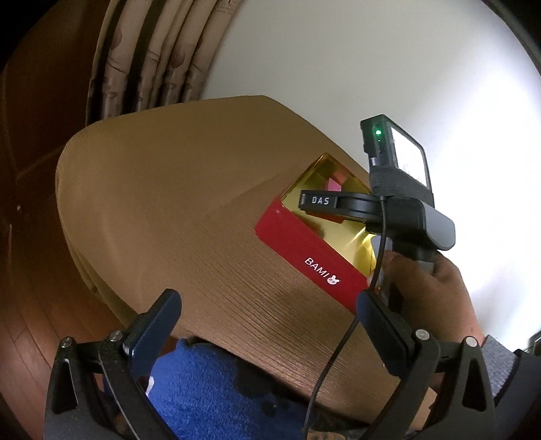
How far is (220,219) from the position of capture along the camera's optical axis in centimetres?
25.0

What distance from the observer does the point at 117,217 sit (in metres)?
0.183

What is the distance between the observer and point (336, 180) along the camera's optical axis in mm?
378

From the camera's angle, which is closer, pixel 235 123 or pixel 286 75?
pixel 235 123

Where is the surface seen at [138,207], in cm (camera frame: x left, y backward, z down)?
(14.8, -20.3, -2.4)

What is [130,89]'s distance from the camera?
1.513 ft

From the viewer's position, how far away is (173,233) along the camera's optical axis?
0.686 ft

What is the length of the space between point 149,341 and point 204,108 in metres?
0.466

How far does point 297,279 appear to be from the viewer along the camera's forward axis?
244 mm

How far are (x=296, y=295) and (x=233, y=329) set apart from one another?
8.4 cm

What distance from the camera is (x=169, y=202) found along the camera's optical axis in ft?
0.746

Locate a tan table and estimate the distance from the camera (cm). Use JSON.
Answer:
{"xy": [169, 210], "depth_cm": 22.2}

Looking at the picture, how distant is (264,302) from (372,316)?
5.68 inches

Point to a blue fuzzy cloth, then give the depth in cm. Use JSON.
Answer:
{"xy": [210, 389], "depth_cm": 13.0}

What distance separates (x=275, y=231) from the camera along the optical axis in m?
0.218

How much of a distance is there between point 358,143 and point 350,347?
20.83 inches

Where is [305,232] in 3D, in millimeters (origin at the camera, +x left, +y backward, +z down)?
(-35, -201, 4)

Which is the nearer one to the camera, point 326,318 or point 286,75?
point 326,318

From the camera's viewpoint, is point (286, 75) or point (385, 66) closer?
point (385, 66)
